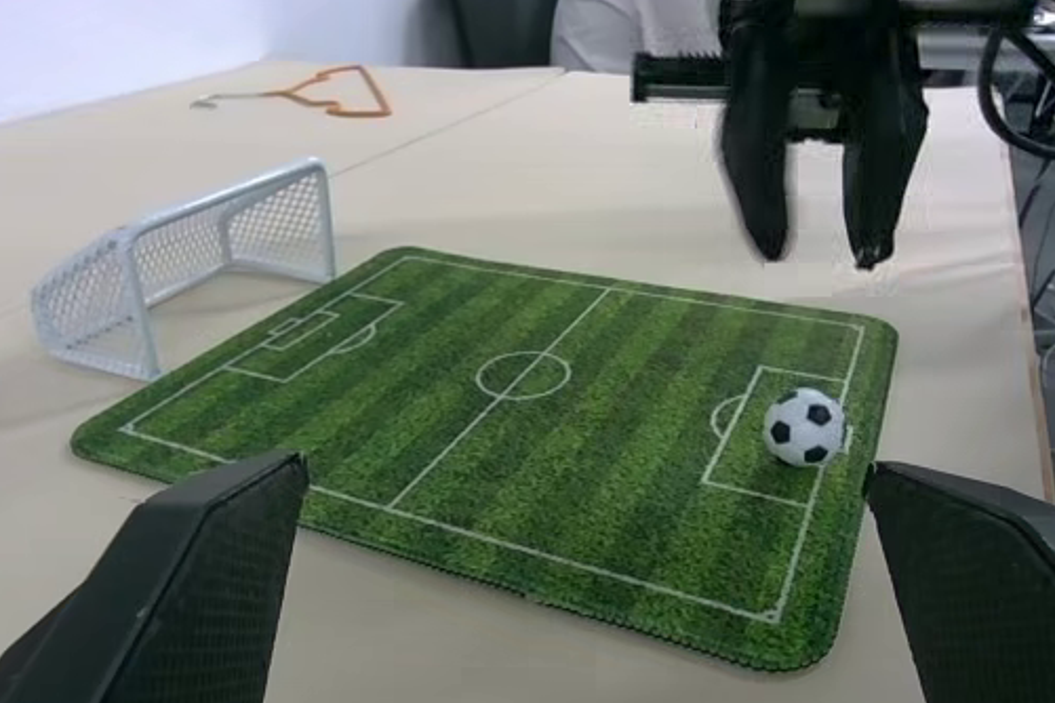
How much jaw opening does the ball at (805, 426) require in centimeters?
about 2.3 cm

